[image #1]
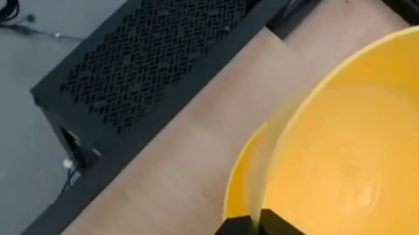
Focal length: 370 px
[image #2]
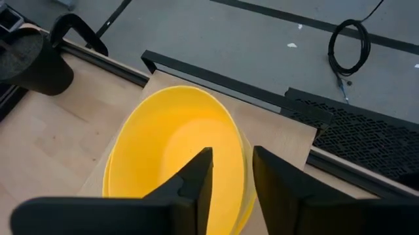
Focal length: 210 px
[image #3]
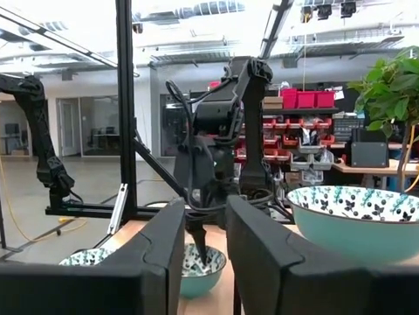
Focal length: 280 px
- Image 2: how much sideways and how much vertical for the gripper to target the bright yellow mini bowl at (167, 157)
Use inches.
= left 1.8, down 1.3
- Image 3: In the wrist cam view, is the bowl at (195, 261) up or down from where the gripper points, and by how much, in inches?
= down 10.9
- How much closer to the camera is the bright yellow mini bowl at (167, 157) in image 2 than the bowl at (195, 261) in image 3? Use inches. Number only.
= 12.3
